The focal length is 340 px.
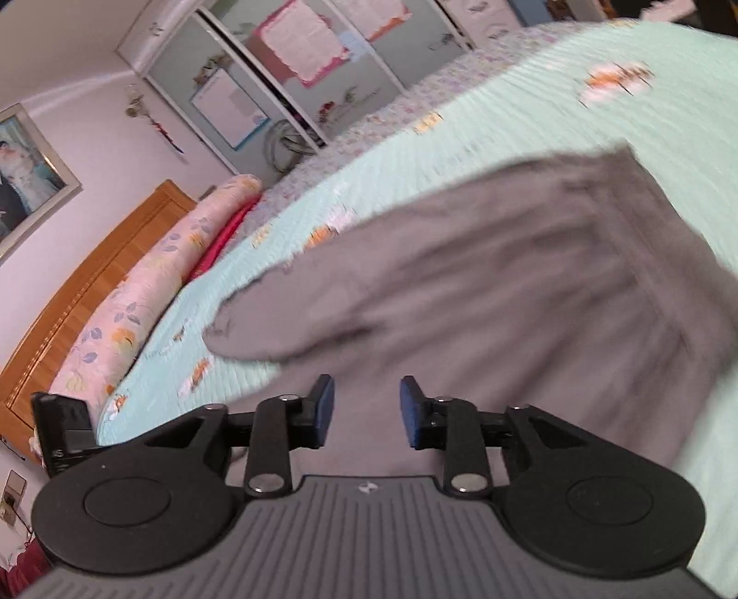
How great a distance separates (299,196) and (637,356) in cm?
109.8

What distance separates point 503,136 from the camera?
429mm

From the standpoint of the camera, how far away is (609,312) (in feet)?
0.522

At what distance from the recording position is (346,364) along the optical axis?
298 mm

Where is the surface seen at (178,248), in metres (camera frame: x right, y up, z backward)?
(-0.838, 0.236, -1.302)

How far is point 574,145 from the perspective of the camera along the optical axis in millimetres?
307

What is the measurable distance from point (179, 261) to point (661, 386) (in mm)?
1520

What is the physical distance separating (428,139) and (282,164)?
230.9cm

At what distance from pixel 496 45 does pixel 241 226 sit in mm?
1400

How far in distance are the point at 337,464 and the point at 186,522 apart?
0.662ft

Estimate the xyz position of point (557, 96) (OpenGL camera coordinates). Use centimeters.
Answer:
(29.1, 32.5, -41.0)

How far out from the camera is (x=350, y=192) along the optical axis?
691mm

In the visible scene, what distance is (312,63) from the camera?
2.005m

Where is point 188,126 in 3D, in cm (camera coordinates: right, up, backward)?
(-158.0, 152.1, -234.6)

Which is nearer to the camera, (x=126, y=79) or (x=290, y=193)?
(x=290, y=193)

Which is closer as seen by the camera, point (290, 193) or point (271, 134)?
point (290, 193)

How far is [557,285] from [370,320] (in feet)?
0.548

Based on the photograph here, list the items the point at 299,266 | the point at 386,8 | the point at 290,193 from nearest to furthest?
1. the point at 299,266
2. the point at 290,193
3. the point at 386,8

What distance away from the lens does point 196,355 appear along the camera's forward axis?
0.666 meters

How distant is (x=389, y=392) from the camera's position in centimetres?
24.6

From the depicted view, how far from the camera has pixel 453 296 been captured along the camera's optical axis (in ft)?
0.848

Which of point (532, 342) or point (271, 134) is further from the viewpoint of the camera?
point (271, 134)

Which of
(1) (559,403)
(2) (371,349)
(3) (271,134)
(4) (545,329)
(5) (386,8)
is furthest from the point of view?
(3) (271,134)
